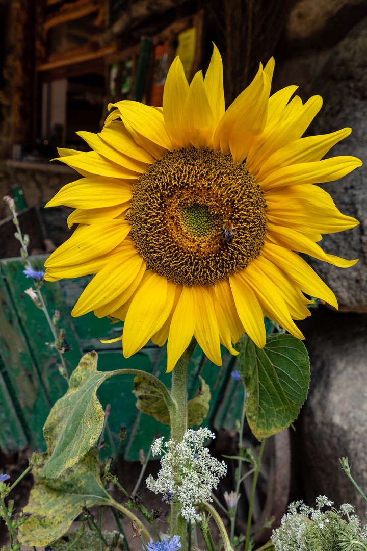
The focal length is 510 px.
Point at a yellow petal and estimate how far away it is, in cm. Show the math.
Pixel: (310, 172)
Edge pixels: (257, 181), (361, 162)
Span in pixels = √((361 - 257)² + (181 - 162)²) = 106 px
Actual span ≈ 6.4 cm
Distance from the camera = focal length × actual span / span in pixels = 510 × 6.4 / 106 = 30.8 cm
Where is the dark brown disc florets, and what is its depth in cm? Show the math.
Pixel: (198, 216)
Edge pixels: (135, 185), (260, 248)
Span in pixels = √((260 - 135)² + (248 - 185)²) = 140 px
Actual span ≈ 9.1 cm
Distance from the camera = focal length × actual span / span in pixels = 510 × 9.1 / 140 = 33.1 cm
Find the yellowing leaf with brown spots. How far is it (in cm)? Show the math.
Pixel: (81, 415)
Edge pixels: (42, 474), (118, 369)
Span in pixels = √((118 - 42)² + (474 - 369)²) = 130 px
Actual span ≈ 8.6 cm
Distance from the camera = focal length × actual span / span in pixels = 510 × 8.6 / 130 = 33.7 cm
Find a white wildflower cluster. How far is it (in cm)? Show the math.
Pixel: (187, 470)
Edge pixels: (182, 516), (191, 429)
Span in pixels = √((191 - 182)² + (516 - 429)²) = 87 px
Actual span ≈ 5.4 cm
Distance from the camera = focal length × actual span / span in pixels = 510 × 5.4 / 87 = 31.7 cm
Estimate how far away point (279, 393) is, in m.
0.372
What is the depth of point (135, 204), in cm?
33.2
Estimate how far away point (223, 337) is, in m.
0.333
